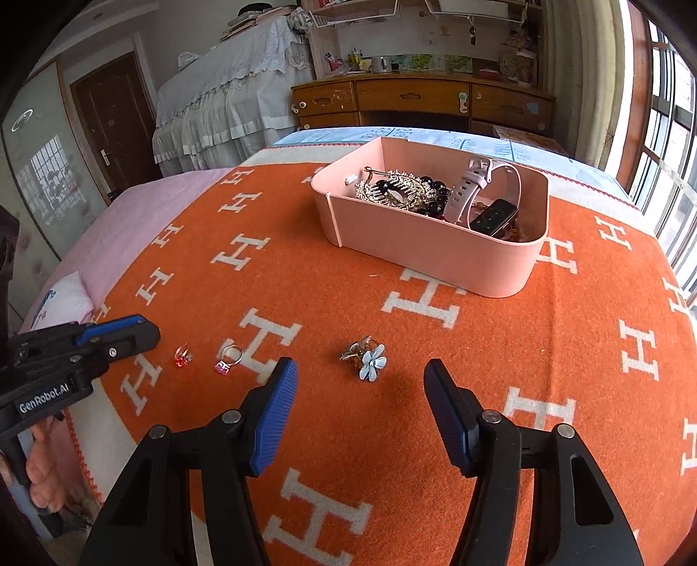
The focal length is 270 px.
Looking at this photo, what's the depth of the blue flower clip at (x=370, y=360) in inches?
5.3
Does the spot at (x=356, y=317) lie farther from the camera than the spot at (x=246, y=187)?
no
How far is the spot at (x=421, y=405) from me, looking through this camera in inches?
5.0
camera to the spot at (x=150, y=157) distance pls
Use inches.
63.7
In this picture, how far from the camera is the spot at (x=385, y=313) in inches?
6.5
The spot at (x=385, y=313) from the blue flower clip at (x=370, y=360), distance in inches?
1.6
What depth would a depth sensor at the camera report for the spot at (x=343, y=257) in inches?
8.0
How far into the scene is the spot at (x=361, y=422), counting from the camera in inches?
4.9
